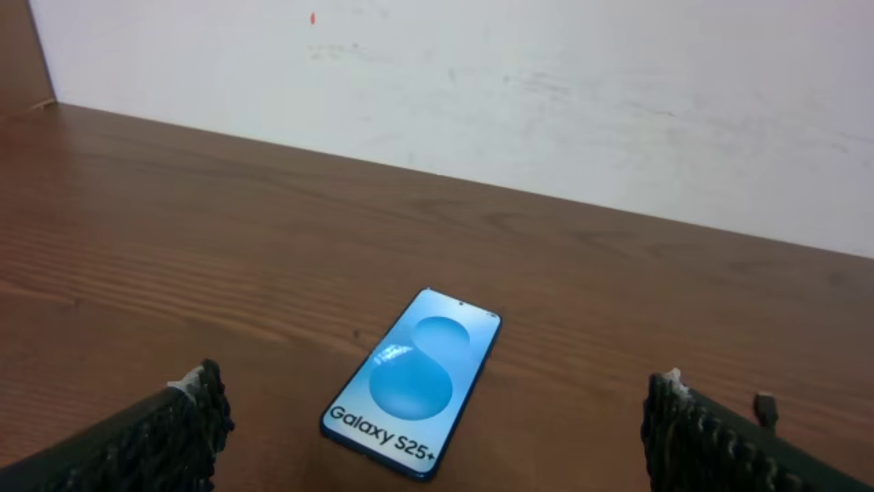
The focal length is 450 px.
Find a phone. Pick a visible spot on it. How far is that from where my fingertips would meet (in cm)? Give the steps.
Where the fingertips would meet: pixel (436, 403), depth ≈ 9.5 cm
Phone: pixel (392, 414), depth ≈ 26.8 cm
Ahead = object depth − fingertip depth = 26.8 − 9.5 = 17.3 cm
Right of the fingertips ≈ -2.8 cm
Down from the fingertips ≈ 6.8 cm
Total distance = √(ahead² + right² + down²) = √(17.3² + (-2.8)² + 6.8²) = 18.8 cm
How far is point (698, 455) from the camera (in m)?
0.074
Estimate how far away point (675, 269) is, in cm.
50.3
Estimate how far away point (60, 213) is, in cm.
39.1
